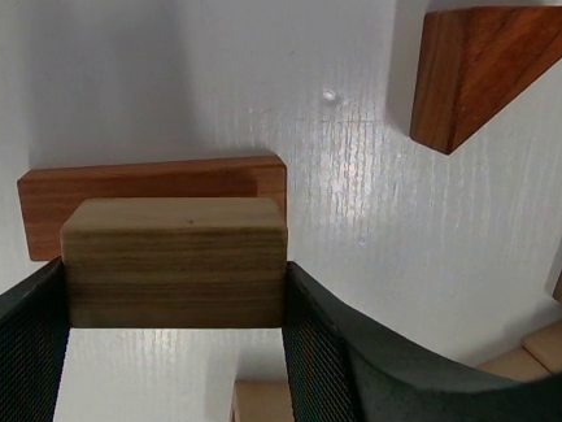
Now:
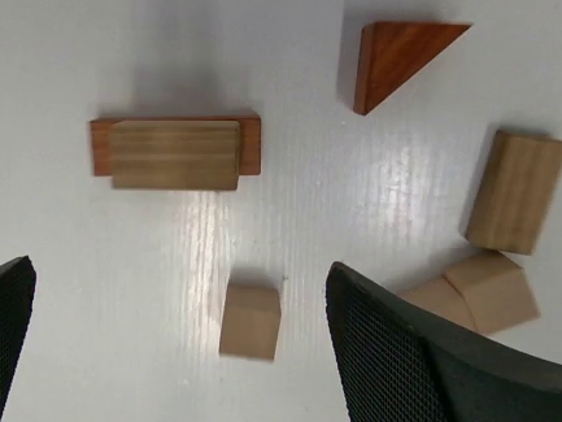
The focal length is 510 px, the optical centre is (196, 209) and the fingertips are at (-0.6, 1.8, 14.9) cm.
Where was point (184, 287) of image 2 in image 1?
[177, 392]
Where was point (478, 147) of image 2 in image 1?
out of view
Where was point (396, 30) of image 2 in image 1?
[501, 22]
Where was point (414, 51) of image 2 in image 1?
[529, 52]
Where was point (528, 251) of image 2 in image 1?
out of view
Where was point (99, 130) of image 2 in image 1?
[32, 194]
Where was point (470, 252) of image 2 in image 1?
[559, 315]
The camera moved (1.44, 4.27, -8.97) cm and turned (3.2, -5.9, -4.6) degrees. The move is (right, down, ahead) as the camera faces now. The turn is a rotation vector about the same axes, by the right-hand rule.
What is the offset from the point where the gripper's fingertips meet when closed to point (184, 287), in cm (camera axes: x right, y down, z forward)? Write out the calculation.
In image 1: (177, 392)
Lens distortion: small
Without the rotation = (177, 392) rotated by (-3.2, 5.9, 4.6) degrees = (214, 425)
Disparity in y = 425 - 287 = 138 px
Pixels from centre = 425 - 209 = 216 px
Depth = (focal length × move down - pixels from centre × move ahead) / disparity = (510 × 4.27 - 216 × (-8.97)) / 138 = (2177.7 - (-1937.52)) / 138 = 4115.22 / 138 = 29.8 cm
Right of the camera = (x - centre x) × depth / focal length = (184 - 196) × 29.8 / 510 = -0.7 cm
Down from the camera = (y - centre y) × depth / focal length = (287 - 209) × 29.8 / 510 = 4.6 cm
Offset = (right, down, depth) - fingertips = (-0.7, 4.6, 29.8) - (-0.6, 1.8, 14.9) = (-0.1, 2.8, 14.9) cm
Between the fingers? no
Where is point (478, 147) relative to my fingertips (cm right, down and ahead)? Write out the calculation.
In image 1: out of view, so can't triangulate
Estimated depth ≈ 26.0 cm
Right of the camera = (x - centre x) × depth / focal length = (478 - 196) × 26.0 / 510 = 14.4 cm
Down from the camera = (y - centre y) × depth / focal length = (147 - 209) × 26.0 / 510 = -3.2 cm
Offset = (right, down, depth) - fingertips = (14.4, -3.2, 26.0) - (-0.6, 1.8, 14.9) = (15.0, -5.0, 11.1) cm
Between the fingers? no
